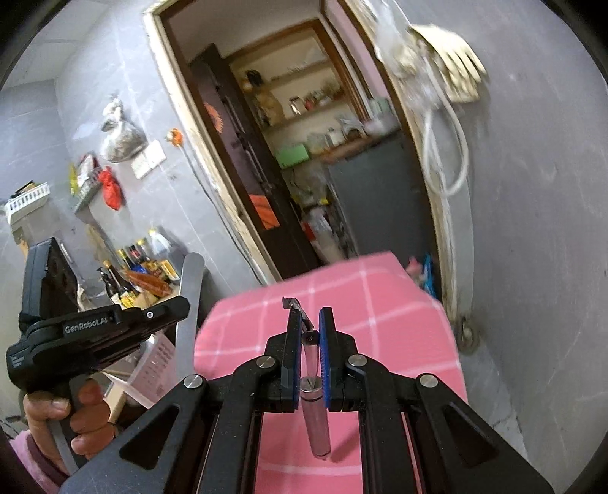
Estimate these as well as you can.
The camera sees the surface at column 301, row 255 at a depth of 172.8 centimeters.
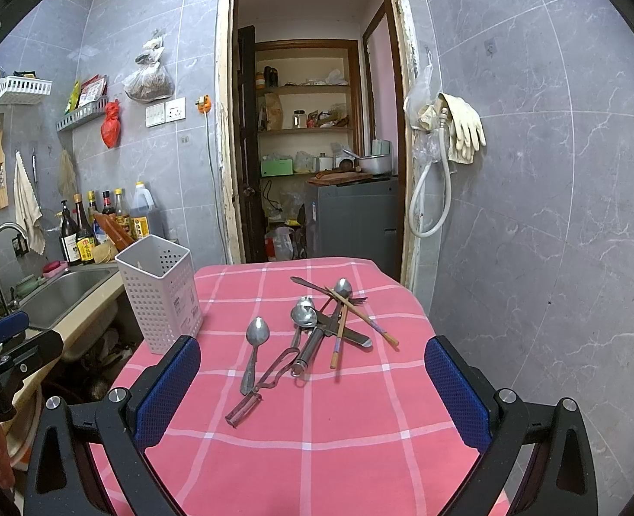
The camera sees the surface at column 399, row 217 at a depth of 112.3 centimeters.
